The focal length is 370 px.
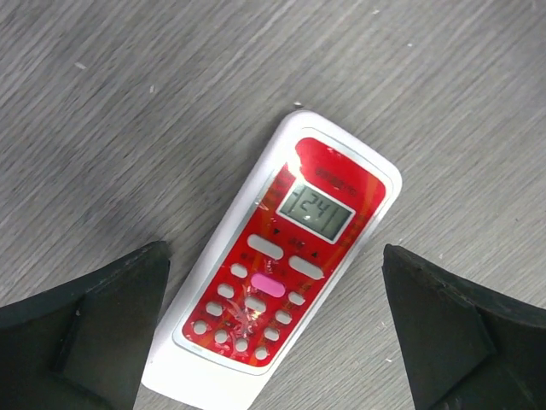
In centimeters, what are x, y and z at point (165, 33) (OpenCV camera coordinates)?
(-3.8, -6.0, 13.0)

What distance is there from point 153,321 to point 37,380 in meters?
0.063

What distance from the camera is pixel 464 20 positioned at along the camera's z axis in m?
0.142

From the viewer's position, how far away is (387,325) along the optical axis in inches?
7.14

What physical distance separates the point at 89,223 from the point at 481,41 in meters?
0.173

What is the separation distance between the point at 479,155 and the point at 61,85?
170mm

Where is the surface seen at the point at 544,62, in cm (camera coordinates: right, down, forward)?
(11.5, -6.0, 15.2)

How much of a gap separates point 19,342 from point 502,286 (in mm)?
201

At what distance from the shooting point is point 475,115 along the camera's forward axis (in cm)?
15.5

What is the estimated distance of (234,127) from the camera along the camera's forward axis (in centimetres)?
14.3

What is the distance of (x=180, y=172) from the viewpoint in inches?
5.73

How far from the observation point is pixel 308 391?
18.7 centimetres

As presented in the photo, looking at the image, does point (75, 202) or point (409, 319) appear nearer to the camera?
point (409, 319)

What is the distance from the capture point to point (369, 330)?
0.181 metres

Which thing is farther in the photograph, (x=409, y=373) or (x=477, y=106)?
(x=477, y=106)

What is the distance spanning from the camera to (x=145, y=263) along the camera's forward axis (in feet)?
0.409

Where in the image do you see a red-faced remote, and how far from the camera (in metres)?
[295,248], 0.143 metres
